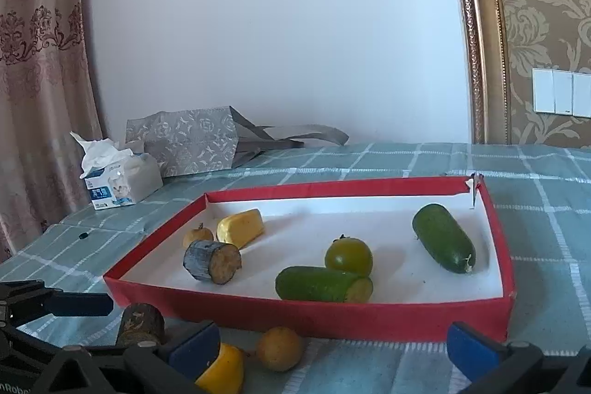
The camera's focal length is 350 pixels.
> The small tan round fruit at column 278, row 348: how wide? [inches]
roughly 1.0 in
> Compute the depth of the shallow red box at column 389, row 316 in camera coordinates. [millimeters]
roughly 185 mm
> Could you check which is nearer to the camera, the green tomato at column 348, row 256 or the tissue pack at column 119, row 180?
the green tomato
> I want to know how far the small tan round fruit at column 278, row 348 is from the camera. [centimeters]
roughly 18.4 cm
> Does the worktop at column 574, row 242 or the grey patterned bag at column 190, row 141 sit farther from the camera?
the grey patterned bag
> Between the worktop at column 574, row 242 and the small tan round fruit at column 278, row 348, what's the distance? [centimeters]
roughly 27.0 cm
